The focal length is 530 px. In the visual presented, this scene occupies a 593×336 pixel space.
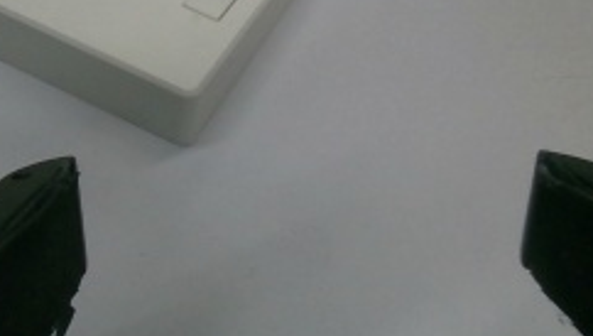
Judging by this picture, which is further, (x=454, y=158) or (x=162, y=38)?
(x=454, y=158)

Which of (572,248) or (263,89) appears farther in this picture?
(263,89)

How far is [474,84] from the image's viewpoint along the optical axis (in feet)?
0.735

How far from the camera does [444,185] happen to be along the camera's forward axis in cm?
18.8

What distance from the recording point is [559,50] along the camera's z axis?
0.832 ft

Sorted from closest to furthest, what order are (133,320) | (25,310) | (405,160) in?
1. (25,310)
2. (133,320)
3. (405,160)

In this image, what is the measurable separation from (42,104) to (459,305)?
14.4cm

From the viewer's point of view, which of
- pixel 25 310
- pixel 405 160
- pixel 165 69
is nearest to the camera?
pixel 25 310

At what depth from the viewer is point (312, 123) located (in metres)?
0.189

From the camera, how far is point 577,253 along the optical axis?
0.085 m

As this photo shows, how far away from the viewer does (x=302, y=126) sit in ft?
0.615

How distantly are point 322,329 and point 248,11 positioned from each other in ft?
0.348

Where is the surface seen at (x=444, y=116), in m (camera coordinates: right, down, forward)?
(0.056, -0.020, 0.209)

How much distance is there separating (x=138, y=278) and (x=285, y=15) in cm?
12.9

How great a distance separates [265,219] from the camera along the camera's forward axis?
0.162 metres

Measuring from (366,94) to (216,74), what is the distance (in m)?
0.065

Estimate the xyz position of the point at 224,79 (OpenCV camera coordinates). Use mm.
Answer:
(-24, -29, 174)

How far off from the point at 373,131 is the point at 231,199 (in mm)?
62

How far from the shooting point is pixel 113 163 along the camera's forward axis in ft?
0.524

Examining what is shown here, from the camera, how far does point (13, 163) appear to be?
151 mm

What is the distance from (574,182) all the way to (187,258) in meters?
0.099

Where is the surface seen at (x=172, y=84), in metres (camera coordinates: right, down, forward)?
(-0.037, -0.025, 0.154)

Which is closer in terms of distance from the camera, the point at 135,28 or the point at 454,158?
the point at 135,28
